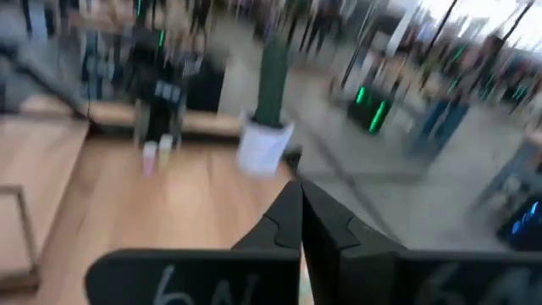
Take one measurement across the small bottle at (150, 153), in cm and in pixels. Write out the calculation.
Actual size ≈ 8.0 cm
Edge pixels: (150, 141), (150, 174)
Apparent size = 174 − 141 = 33 px
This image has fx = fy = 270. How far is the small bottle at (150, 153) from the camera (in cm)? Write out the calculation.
Depth = focal length × actual size / apparent size = 270 × 8.0 / 33 = 65.5 cm
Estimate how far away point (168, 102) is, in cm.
58.2
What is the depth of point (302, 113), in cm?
375.1
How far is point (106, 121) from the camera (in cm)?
72.3
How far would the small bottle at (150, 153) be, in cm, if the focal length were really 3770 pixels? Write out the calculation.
Depth = focal length × actual size / apparent size = 3770 × 8.0 / 33 = 913.9 cm
